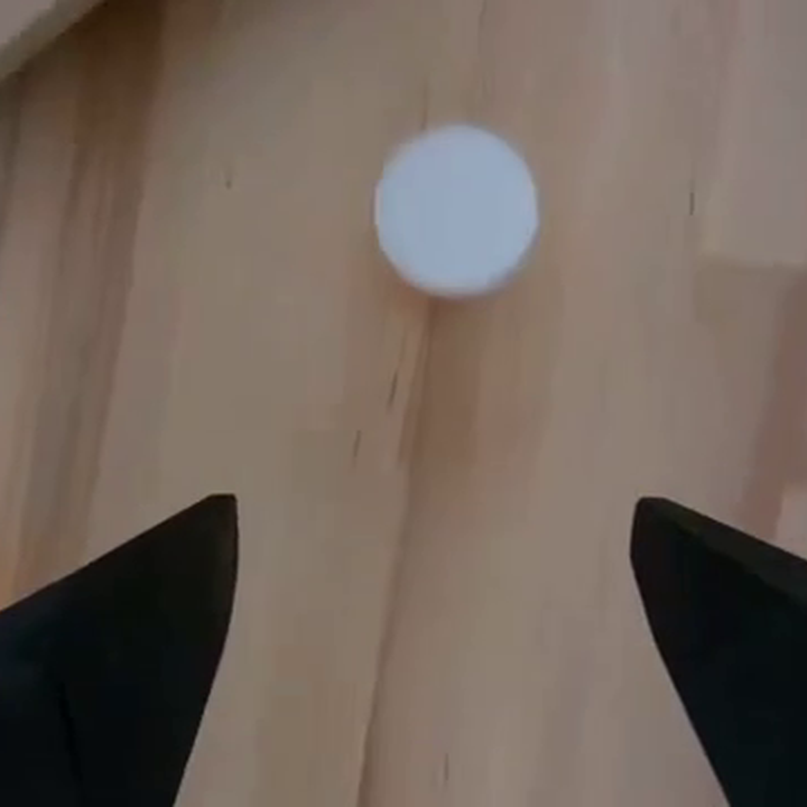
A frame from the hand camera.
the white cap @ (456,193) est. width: 44 millimeters
